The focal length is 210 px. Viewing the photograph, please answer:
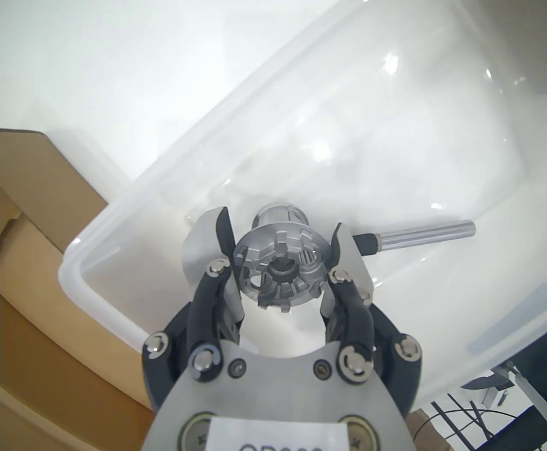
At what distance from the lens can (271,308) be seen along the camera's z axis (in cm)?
21.0

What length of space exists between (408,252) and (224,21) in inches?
9.29

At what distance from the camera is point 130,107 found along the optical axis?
0.475ft

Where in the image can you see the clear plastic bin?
[84,273]

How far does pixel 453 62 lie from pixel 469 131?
0.179ft

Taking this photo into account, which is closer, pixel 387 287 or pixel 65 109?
pixel 65 109

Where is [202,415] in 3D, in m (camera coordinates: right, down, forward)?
(-0.018, 0.049, 0.051)

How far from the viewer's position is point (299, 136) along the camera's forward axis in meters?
0.154

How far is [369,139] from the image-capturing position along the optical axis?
155mm

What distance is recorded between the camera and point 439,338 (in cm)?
22.9

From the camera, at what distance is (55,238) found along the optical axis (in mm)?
113

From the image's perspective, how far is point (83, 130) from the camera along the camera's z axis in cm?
14.8

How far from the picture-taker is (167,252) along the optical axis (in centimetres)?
18.4

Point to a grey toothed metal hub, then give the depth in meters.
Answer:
(279, 269), 0.119 meters

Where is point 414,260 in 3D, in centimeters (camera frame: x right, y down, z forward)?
(13.7, 3.2, 19.2)

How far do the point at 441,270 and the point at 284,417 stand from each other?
222mm

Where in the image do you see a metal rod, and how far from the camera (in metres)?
(428, 235), 0.173 metres

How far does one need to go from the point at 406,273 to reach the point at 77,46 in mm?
330

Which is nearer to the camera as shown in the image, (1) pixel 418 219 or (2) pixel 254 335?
(1) pixel 418 219

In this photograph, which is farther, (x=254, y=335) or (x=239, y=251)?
(x=254, y=335)
